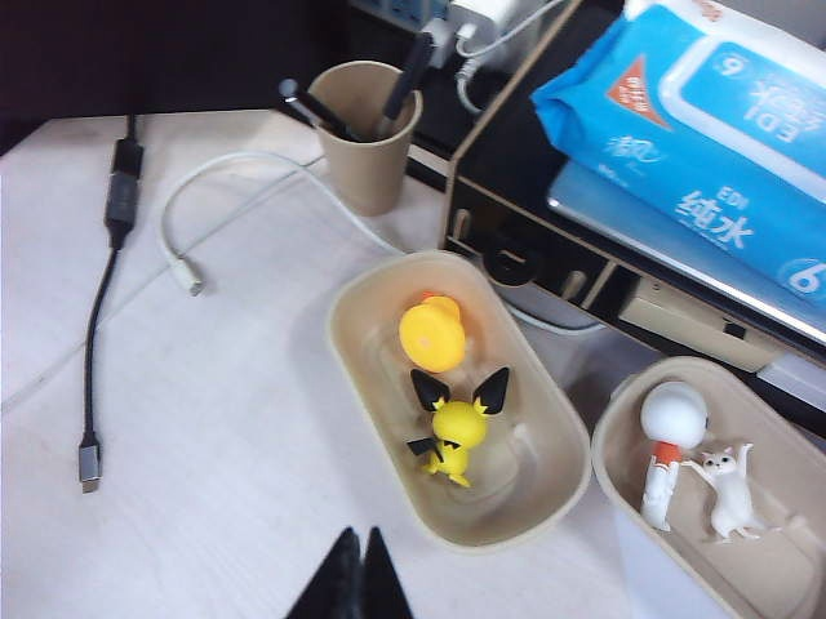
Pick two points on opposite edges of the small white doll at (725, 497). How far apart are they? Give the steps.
Physical size ≈ 4.6 cm
Endpoints: (717, 453), (731, 530)
Size in the image = √((731 − 717)² + (530 − 453)²) = 78 px
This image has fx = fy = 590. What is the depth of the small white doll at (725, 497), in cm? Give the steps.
Distance = focal length × physical size / size in the image = 590 × 4.6 / 78 = 34.8 cm
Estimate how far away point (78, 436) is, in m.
0.378
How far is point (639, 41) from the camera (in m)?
0.326
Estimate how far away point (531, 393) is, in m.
0.370
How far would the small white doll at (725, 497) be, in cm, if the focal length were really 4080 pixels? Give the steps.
Distance = focal length × physical size / size in the image = 4080 × 4.6 / 78 = 240.6 cm
